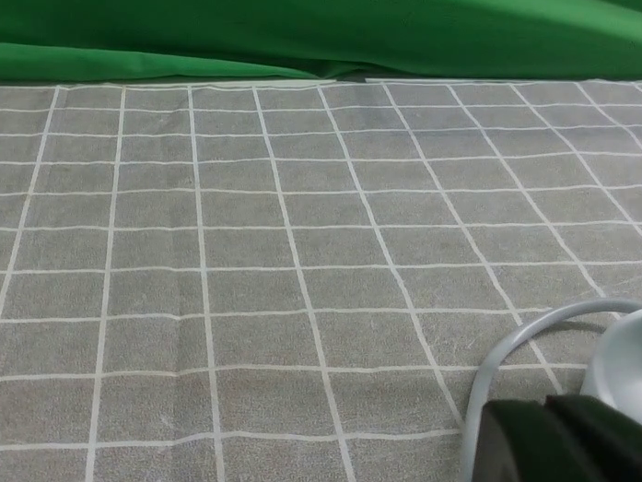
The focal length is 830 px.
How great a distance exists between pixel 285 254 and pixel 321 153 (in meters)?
0.12

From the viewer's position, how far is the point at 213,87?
1.994 ft

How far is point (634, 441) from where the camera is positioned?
0.332 feet

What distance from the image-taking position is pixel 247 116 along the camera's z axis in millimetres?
569

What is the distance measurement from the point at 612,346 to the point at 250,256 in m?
0.17

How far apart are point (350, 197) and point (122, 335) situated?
0.568 feet

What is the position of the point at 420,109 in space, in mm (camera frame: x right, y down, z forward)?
(69, -92, 597)

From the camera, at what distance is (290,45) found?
0.62 m

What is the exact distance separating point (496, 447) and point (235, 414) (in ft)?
0.77

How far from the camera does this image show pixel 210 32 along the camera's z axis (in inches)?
23.92

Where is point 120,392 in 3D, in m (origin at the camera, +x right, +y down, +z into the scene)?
(-0.083, 0.063, 0.338)

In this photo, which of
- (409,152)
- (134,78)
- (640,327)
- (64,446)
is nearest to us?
(64,446)

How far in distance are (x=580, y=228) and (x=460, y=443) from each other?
18.8 cm

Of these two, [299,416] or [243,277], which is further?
[243,277]

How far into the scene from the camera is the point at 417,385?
35.7 cm

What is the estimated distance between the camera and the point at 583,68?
65.3 centimetres

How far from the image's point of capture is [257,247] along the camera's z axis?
43.5 centimetres

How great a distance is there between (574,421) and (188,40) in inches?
21.45

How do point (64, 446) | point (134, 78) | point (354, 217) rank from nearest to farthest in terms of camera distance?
point (64, 446) → point (354, 217) → point (134, 78)

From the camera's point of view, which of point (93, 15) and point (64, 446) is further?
point (93, 15)

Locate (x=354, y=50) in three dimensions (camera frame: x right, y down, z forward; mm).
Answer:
(24, -140, 621)

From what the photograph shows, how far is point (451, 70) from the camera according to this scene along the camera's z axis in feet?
2.09

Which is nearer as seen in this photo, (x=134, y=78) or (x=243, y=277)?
(x=243, y=277)
